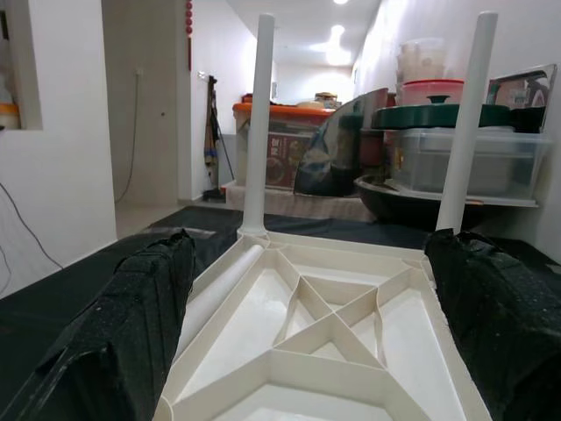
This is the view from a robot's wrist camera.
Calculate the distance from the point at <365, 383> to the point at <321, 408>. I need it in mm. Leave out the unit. 43
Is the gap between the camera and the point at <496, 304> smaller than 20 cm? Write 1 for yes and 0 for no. 1
